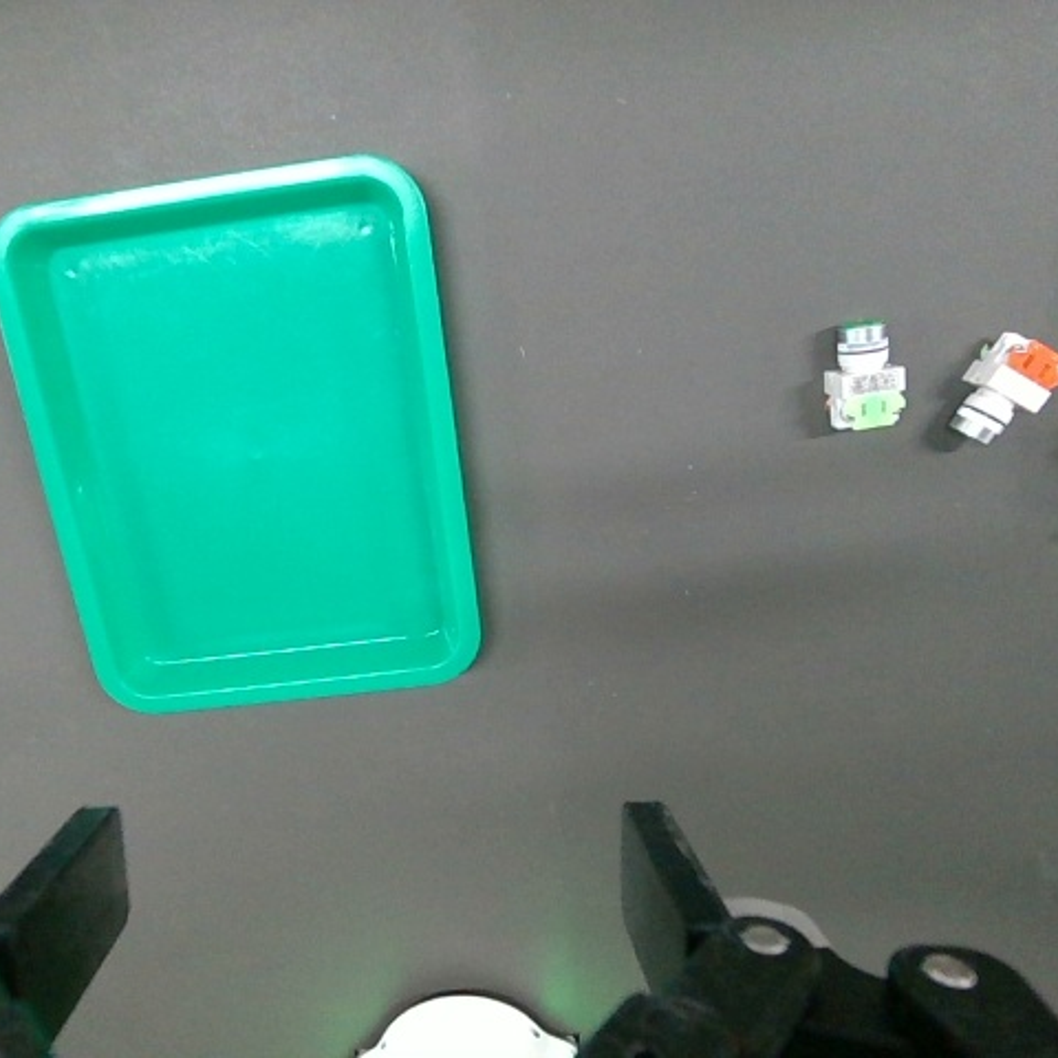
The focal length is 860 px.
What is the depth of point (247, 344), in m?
0.54
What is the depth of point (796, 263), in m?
0.51
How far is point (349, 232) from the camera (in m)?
0.52
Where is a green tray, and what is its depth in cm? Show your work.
Location: (225, 340)
Endpoints: (198, 181), (272, 700)
Size in pixels = √((272 - 198)² + (700 - 181)²) = 524 px
Actual size ≈ 33.4 cm
Distance = focal length × actual size / size in pixels = 860 × 33.4 / 524 = 54.8 cm
